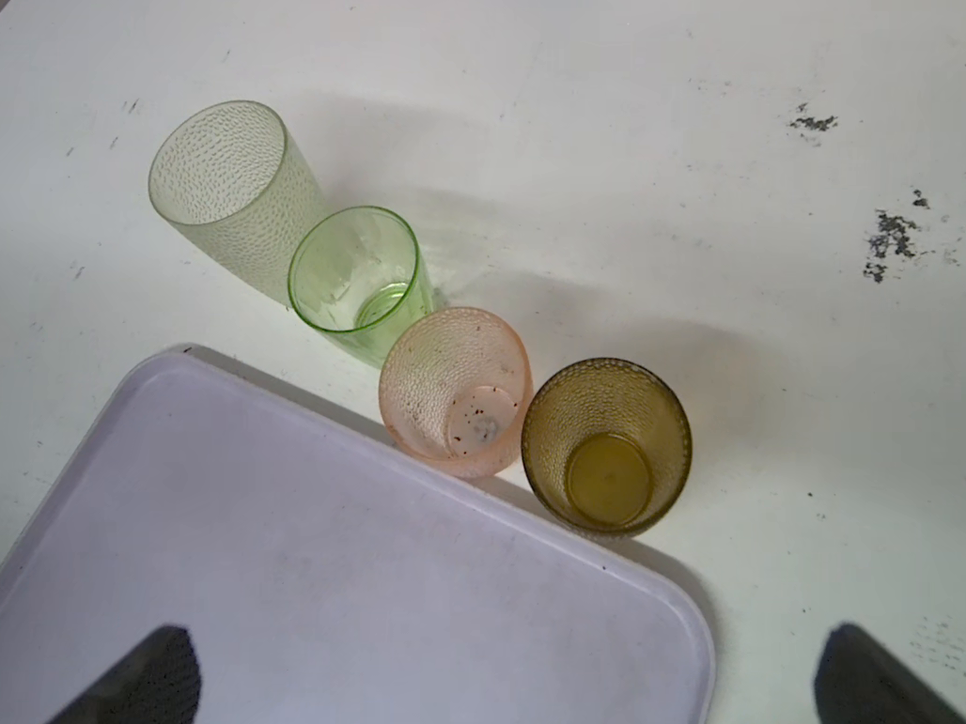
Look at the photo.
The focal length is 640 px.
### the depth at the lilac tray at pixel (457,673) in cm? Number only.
31.4

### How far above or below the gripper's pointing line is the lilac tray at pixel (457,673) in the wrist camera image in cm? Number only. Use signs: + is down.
21.1

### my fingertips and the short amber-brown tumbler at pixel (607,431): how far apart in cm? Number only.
26.3

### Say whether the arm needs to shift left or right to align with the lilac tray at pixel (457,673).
left

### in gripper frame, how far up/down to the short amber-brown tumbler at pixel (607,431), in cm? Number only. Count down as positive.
13.3

